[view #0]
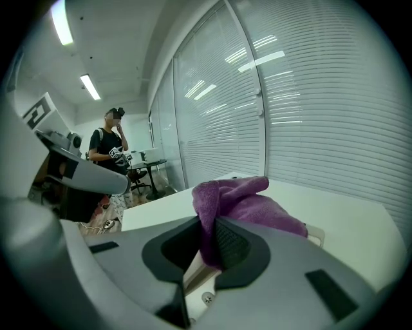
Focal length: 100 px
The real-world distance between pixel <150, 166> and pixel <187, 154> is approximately 86.1 centimetres.
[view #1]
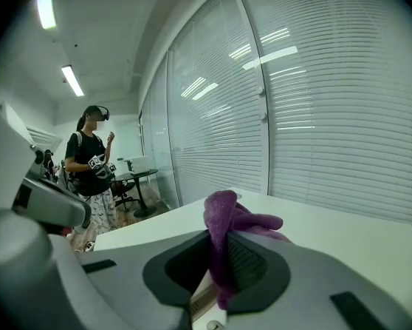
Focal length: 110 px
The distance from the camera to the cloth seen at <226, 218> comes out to 9.6 centimetres.
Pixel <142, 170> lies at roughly 165.8 centimetres from the camera.
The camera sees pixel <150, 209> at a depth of 188.5 centimetres.
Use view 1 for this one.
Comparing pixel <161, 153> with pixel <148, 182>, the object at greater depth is pixel <148, 182>.
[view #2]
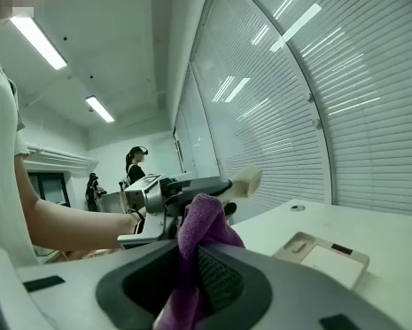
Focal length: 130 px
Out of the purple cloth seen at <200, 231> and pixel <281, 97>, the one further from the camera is pixel <281, 97>.
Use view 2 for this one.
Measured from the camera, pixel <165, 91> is 343.0 centimetres away.
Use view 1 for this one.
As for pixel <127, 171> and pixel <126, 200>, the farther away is pixel <127, 171>.
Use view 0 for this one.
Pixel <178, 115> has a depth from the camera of 113.3 centimetres.
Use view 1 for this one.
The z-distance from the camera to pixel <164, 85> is 119.8 centimetres.
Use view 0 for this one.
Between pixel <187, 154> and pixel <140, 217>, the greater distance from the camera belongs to pixel <187, 154>.
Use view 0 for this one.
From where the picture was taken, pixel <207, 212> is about 9.8 centimetres away.
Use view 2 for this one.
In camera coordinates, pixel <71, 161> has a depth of 244.6 centimetres.
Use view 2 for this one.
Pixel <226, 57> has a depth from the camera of 86.7 centimetres.
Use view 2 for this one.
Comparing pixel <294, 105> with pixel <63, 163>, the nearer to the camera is pixel <294, 105>.
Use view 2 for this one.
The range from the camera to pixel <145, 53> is 202.4 centimetres.
